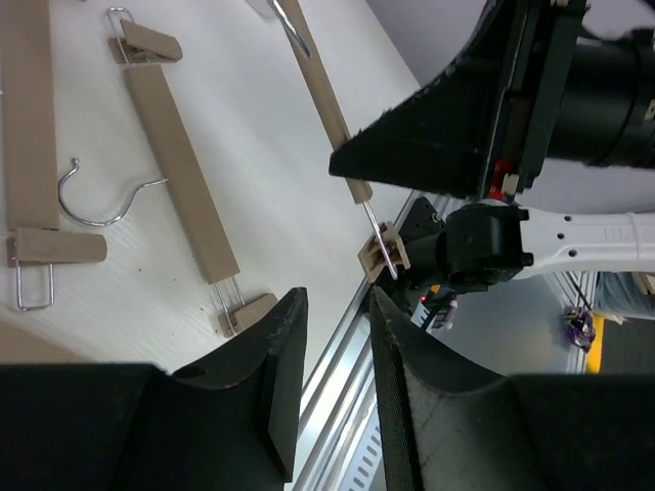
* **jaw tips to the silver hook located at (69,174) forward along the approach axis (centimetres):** 14.1
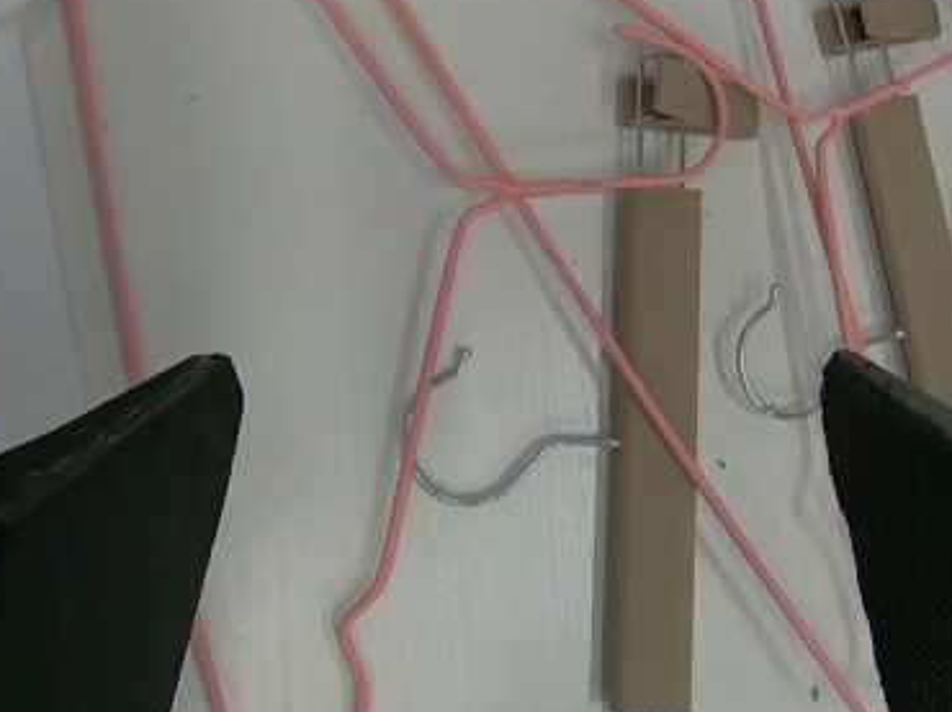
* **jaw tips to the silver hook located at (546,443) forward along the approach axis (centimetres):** 9.7
